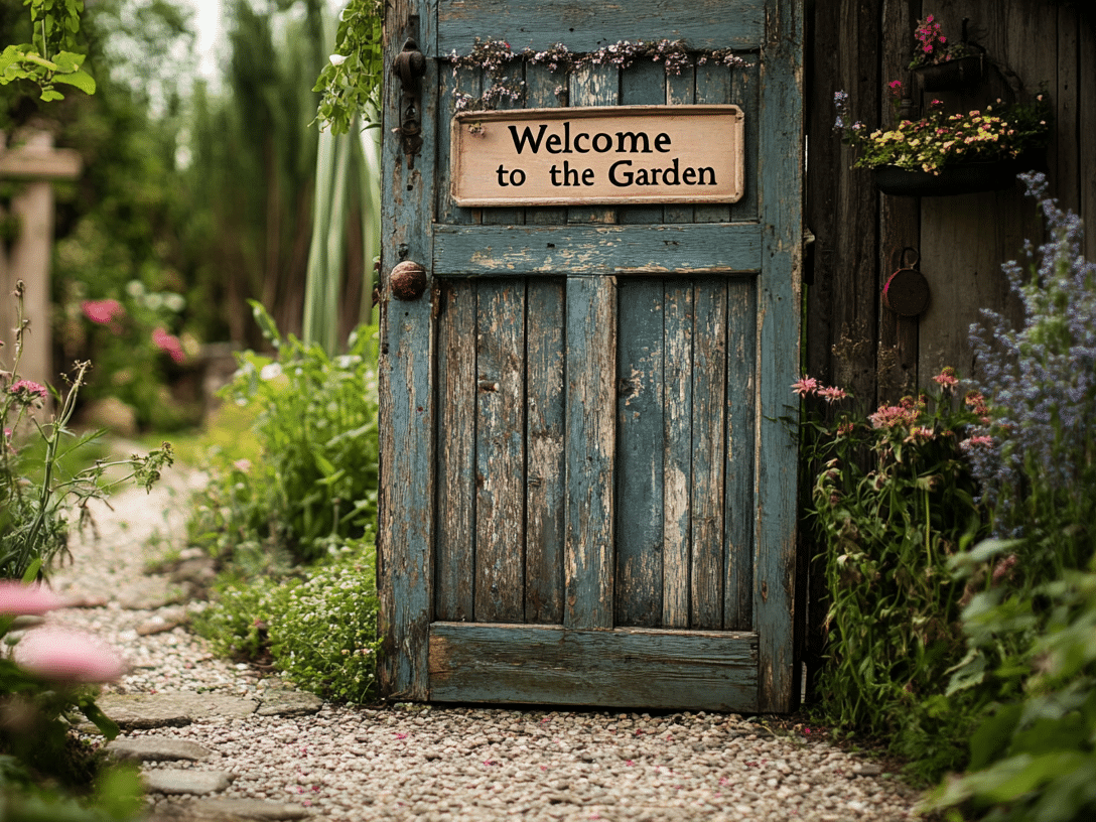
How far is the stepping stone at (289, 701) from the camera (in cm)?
272.8
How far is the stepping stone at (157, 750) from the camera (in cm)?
233.6
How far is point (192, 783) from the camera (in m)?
2.146
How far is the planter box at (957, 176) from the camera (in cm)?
233.2
